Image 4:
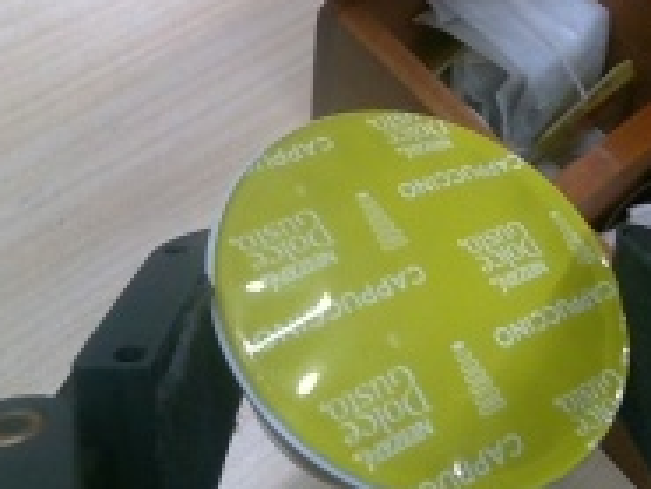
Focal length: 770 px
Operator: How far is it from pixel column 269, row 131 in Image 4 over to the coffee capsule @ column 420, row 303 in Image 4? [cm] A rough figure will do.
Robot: 14 centimeters
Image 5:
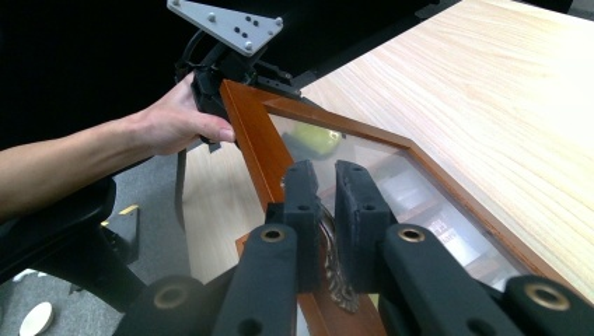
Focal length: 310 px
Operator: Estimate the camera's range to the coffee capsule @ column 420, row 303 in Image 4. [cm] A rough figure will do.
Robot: 8 centimeters
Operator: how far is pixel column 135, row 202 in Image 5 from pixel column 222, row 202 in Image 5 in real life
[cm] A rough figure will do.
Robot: 145 centimeters
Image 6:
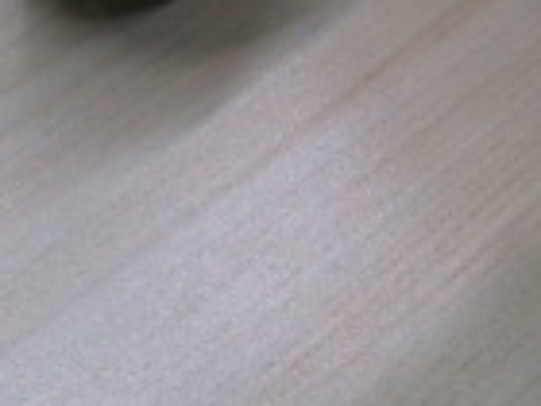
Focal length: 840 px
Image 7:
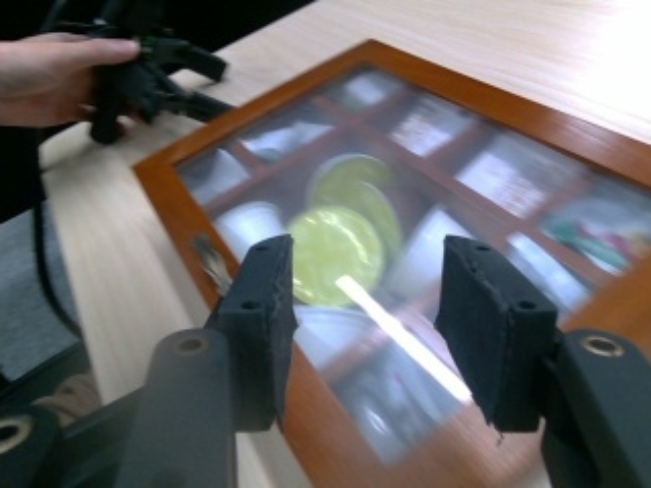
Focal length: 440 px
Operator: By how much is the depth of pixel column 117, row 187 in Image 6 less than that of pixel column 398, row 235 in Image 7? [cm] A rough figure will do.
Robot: 10 centimeters
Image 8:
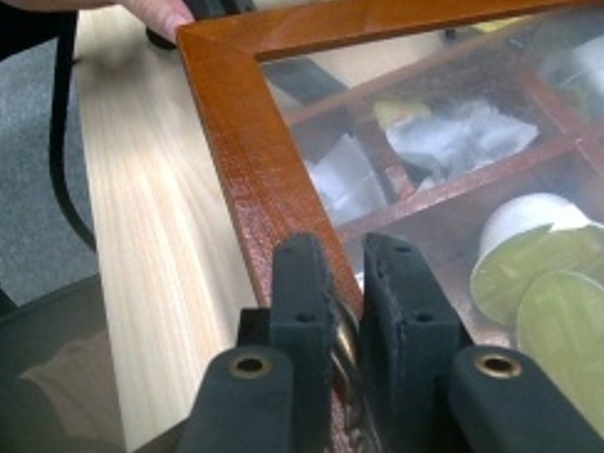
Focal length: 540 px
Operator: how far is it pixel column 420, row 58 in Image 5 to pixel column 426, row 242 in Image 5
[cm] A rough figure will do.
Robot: 47 centimeters
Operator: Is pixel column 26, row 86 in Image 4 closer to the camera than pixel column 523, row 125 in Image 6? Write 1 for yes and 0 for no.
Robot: 0
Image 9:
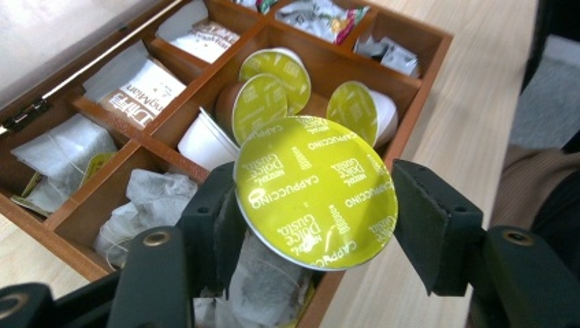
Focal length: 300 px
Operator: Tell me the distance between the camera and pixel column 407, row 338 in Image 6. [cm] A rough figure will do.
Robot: 11 centimeters
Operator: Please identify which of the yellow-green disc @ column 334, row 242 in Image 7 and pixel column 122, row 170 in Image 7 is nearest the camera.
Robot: the yellow-green disc @ column 334, row 242 in Image 7
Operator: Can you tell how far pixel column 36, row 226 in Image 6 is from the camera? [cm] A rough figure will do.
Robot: 11 centimeters
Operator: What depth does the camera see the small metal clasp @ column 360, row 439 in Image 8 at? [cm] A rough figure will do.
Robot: 9 centimeters
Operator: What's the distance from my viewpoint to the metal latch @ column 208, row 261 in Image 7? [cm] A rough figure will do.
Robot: 21 centimeters
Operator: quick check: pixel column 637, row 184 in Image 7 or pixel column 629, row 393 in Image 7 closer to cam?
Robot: pixel column 629, row 393 in Image 7
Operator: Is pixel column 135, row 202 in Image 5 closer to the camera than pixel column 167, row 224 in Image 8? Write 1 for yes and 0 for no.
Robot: 0
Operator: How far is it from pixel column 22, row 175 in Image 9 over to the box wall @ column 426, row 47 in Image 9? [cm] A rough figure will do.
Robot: 29 centimeters
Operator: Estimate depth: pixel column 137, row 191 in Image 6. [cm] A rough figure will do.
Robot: 11 centimeters
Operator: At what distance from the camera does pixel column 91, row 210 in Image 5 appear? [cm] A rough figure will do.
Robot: 37 centimeters
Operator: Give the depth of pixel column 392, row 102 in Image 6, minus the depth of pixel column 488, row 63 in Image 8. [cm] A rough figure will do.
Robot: -9 centimeters
